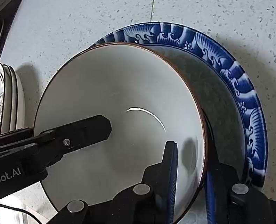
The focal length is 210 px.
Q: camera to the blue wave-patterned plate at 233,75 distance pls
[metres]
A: 0.102 m.
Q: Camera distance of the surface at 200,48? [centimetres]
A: 12.1 cm.
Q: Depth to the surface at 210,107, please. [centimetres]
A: 13.4 cm.
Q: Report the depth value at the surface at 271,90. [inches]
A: 5.3 in.
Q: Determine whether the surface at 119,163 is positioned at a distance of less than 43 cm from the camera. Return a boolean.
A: True
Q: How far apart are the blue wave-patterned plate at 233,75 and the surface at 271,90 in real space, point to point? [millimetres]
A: 57 mm.
